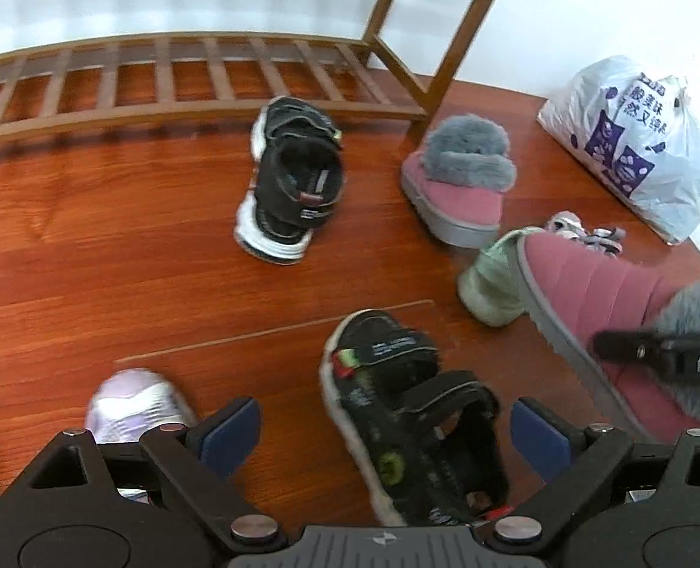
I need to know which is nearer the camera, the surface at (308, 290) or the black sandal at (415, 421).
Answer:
the black sandal at (415, 421)
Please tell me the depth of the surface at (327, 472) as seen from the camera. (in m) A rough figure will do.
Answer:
0.31m
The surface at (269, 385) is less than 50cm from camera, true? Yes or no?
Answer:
yes
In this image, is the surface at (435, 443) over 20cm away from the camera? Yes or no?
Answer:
yes
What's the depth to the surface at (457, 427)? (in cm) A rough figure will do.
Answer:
28cm
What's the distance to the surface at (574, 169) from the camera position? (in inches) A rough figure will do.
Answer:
30in
